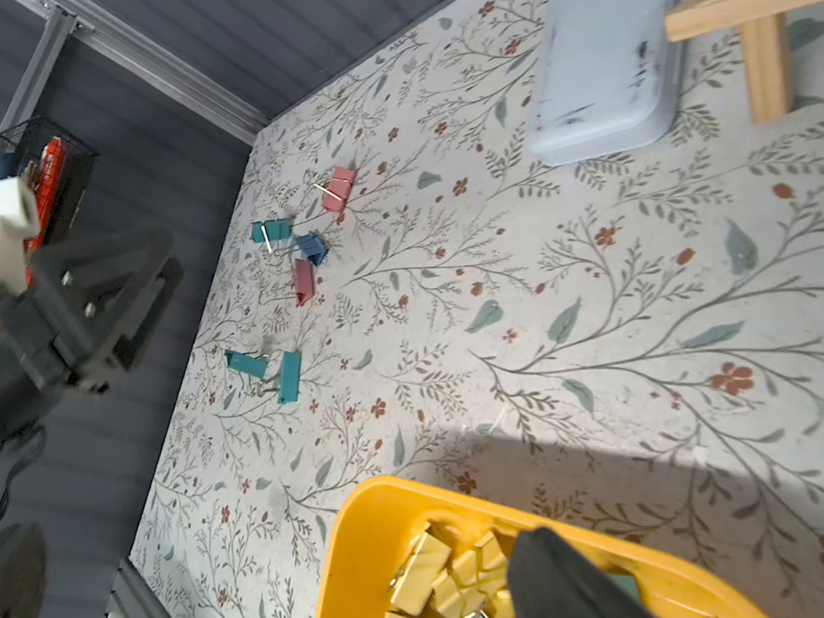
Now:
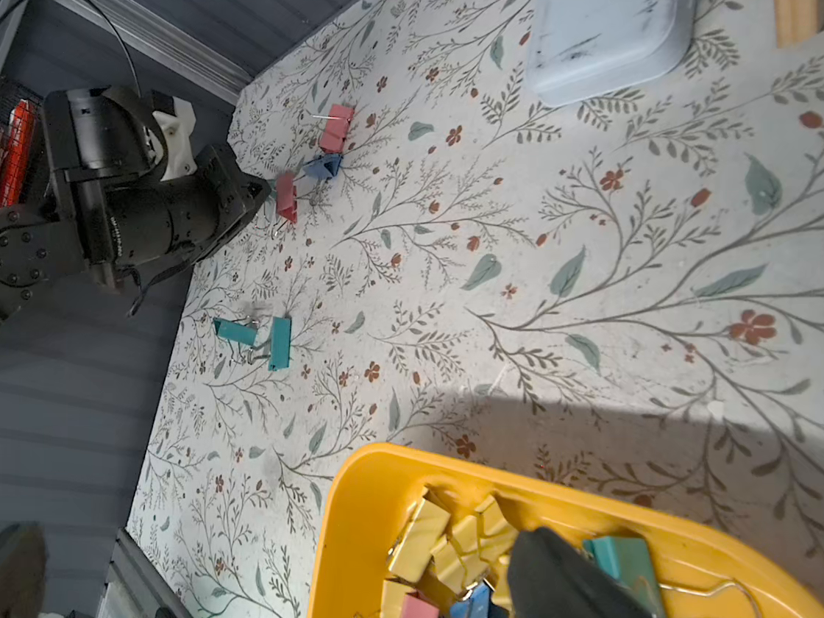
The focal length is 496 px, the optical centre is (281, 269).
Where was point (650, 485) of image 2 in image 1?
[639, 525]
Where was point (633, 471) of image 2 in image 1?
[623, 511]
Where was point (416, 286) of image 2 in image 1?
[422, 327]
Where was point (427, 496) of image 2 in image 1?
[429, 530]
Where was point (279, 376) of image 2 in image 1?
[288, 409]
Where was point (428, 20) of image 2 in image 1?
[437, 78]
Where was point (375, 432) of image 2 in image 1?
[380, 468]
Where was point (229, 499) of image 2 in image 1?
[234, 530]
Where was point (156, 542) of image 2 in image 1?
[159, 572]
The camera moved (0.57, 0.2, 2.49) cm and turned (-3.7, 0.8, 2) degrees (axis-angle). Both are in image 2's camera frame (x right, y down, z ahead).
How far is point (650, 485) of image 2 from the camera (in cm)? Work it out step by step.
In image 1: (639, 525)
Lens distortion: small, but non-square pixels can throw off triangulation
Depth ≈ 24.5 cm
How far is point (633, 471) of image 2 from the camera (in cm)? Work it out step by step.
In image 1: (623, 511)
Lens distortion: small, but non-square pixels can throw off triangulation
Depth ≈ 25.3 cm
